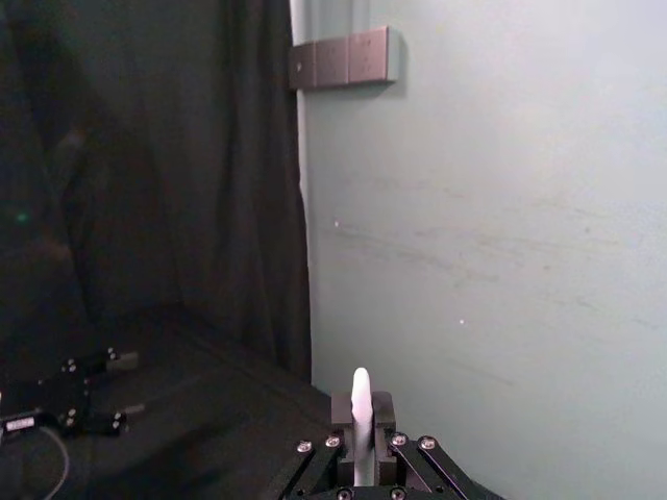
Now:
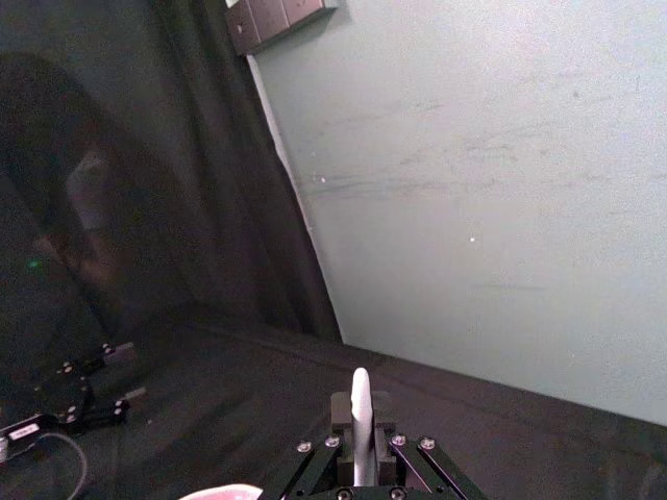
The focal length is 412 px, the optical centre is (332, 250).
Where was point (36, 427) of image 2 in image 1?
[32, 422]
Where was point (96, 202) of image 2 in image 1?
[116, 189]
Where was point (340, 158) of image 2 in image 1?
[358, 210]
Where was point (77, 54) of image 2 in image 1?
[142, 49]
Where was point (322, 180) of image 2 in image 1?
[335, 224]
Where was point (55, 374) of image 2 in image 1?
[60, 371]
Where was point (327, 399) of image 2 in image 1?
hidden
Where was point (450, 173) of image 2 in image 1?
[458, 257]
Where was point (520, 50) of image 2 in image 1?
[550, 176]
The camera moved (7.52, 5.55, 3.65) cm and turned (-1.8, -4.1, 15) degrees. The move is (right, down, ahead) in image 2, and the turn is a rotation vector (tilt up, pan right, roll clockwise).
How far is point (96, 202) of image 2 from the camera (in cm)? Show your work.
Same point in image 1: (116, 189)
Lens distortion: small
Without the rotation = (116, 189) rotated by (1.8, 4.1, -15) degrees = (142, 231)
Parallax in x = 142 - 96 = 46 px
Pixels from centre = 142 - 332 = -190 px
Depth = (focal length × move right - pixels from centre × move ahead) / parallax = (412 × 7.52 - (-190) × 3.65) / 46 = (3098.24 - (-693.5)) / 46 = 3791.74 / 46 = 82.4 cm
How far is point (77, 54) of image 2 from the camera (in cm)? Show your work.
Same point in image 1: (142, 49)
Lens distortion: small
Without the rotation = (142, 49) rotated by (1.8, 4.1, -15) degrees = (128, 92)
Parallax in x = 128 - 77 = 51 px
Pixels from centre = 128 - 332 = -204 px
Depth = (focal length × move right - pixels from centre × move ahead) / parallax = (412 × 7.52 - (-204) × 3.65) / 51 = (3098.24 - (-744.6)) / 51 = 3842.84 / 51 = 75.3 cm
